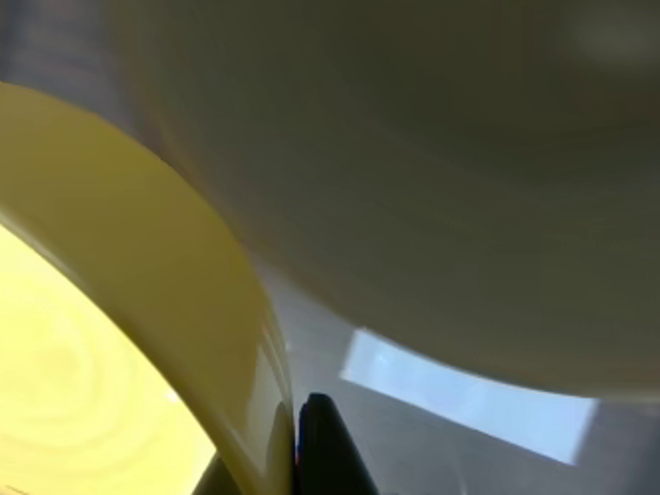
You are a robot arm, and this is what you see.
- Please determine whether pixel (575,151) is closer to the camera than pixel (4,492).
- No
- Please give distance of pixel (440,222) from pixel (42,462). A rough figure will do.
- Roughly 5 inches
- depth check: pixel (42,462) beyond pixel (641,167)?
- No
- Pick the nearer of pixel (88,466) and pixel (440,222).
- Pixel (88,466)
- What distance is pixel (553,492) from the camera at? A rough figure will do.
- Roughly 8 inches
